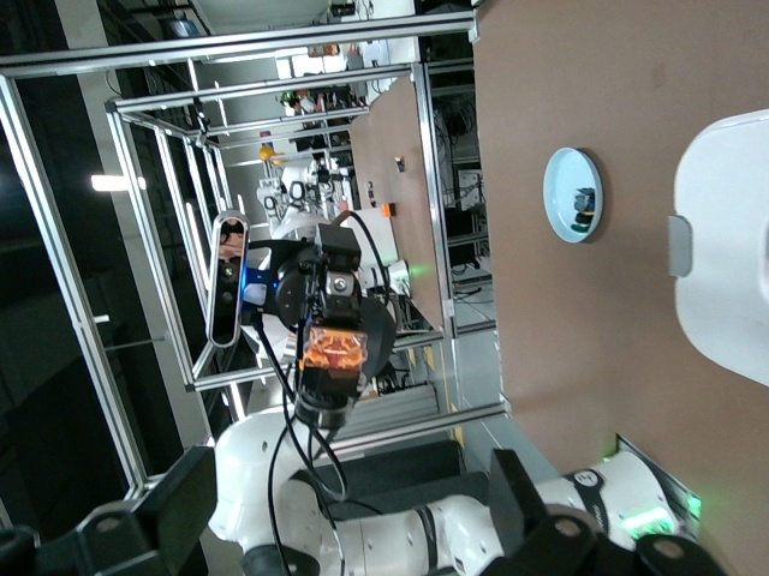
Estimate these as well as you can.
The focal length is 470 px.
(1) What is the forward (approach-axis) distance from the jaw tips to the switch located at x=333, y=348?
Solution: 11.8 cm.
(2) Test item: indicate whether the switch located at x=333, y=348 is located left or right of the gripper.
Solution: Left.
